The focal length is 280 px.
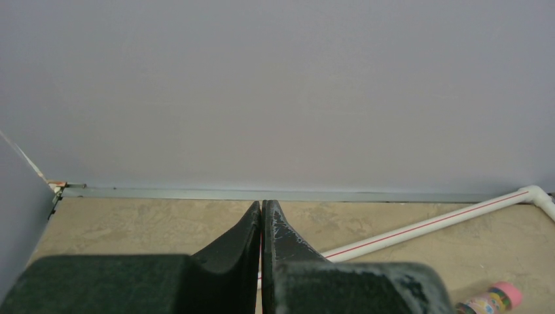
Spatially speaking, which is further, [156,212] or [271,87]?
[156,212]

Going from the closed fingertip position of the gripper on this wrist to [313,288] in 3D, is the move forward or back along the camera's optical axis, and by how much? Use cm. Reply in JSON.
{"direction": "back", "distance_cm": 11.7}

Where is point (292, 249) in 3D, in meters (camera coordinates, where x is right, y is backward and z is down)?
(0.003, -0.082, 0.026)

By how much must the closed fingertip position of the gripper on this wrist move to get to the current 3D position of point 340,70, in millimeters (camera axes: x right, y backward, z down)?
(90, -246, -150)

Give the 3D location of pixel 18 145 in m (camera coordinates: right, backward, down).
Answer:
(-0.439, -0.465, -0.024)

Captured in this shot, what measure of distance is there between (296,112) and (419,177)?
338 mm

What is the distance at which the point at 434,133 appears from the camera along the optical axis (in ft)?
1.66

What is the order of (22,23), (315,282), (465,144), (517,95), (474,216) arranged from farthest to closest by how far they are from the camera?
(474,216), (465,144), (517,95), (22,23), (315,282)

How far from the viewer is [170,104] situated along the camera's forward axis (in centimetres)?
42.2

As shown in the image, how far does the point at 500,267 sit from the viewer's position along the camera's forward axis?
55.2 centimetres

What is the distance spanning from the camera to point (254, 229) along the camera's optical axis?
0.10 metres

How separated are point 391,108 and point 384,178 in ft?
0.65

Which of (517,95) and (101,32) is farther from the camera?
(517,95)

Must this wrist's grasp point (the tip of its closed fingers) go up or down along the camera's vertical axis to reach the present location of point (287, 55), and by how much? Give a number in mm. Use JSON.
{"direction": "up", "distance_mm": 162}

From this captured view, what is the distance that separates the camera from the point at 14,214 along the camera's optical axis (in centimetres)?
46.2

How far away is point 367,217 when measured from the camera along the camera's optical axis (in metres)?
0.58

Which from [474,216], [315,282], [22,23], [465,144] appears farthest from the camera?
[474,216]

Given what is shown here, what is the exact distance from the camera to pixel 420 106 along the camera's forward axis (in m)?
0.46

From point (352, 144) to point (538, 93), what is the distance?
30.5cm

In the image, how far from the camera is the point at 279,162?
538 mm

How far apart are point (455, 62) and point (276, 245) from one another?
1.404 ft

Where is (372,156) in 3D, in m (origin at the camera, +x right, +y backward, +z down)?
(0.176, -0.543, -0.008)

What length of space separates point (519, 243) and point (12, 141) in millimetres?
979

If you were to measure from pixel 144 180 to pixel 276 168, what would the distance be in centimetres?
26.3

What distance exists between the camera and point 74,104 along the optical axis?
0.41 m

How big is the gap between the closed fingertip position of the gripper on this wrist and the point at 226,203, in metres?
0.43

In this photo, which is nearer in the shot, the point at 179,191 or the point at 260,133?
the point at 260,133
